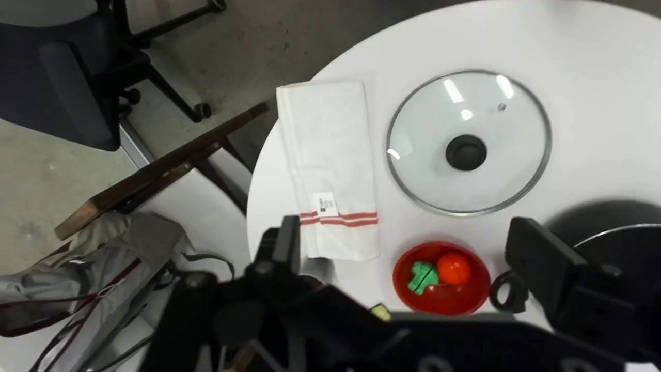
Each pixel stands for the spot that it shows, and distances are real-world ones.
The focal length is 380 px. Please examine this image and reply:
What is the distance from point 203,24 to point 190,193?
2.433ft

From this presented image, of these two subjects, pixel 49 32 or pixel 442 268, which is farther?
pixel 49 32

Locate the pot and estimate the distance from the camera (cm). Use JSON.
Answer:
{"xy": [633, 250], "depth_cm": 57.5}

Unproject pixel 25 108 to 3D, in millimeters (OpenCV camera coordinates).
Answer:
(-810, -208, 1008)

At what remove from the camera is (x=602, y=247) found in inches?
21.82

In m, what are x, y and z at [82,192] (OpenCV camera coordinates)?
(-1.292, 0.033, 1.980)

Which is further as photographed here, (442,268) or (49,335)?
(49,335)

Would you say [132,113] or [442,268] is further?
[132,113]

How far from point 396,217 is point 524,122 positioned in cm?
26.2

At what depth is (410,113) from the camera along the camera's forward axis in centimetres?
60.9

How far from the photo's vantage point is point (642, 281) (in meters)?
0.59

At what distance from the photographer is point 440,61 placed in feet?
1.87

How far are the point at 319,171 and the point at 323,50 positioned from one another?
78.5 cm

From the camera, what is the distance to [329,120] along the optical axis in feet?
2.09

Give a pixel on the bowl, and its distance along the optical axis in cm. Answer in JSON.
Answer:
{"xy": [446, 306], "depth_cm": 69.9}

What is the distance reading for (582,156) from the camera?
580mm

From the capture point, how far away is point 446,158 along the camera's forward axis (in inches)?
23.28

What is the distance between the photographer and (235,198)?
1.05 m

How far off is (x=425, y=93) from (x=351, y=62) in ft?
0.41
